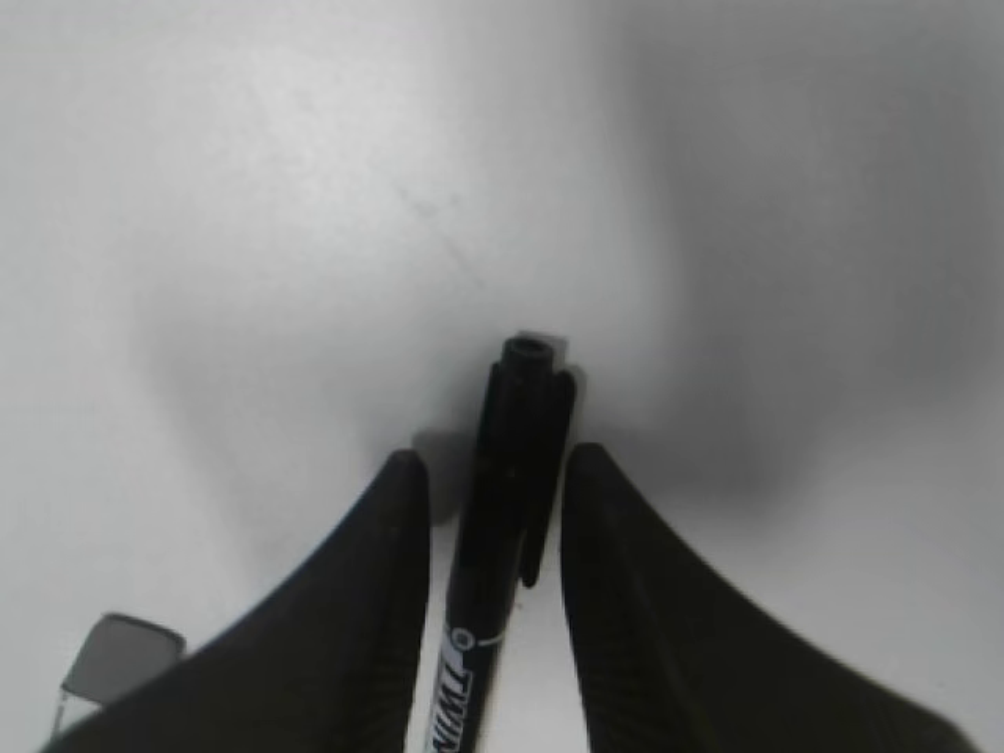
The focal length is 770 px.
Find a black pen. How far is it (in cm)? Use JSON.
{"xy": [512, 422], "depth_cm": 11.1}
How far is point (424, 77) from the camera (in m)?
0.100
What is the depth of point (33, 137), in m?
0.102
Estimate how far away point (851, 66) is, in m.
0.100
